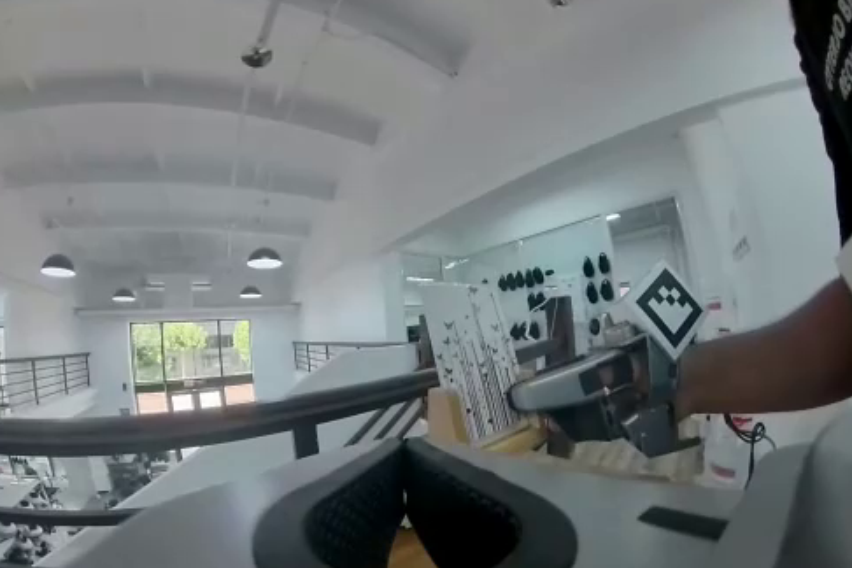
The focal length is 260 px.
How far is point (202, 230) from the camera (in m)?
4.337
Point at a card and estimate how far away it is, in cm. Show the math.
Pixel: (470, 355)
Opposite edges: (456, 284), (495, 437)
Size in the image = √((495 - 456)² + (437 - 284)²) = 158 px
True size ≈ 12.9 cm
Distance from the camera = focal length · true size / size in the image = 260 · 12.9 / 158 = 21.2 cm
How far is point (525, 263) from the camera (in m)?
3.751
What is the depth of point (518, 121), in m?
1.703
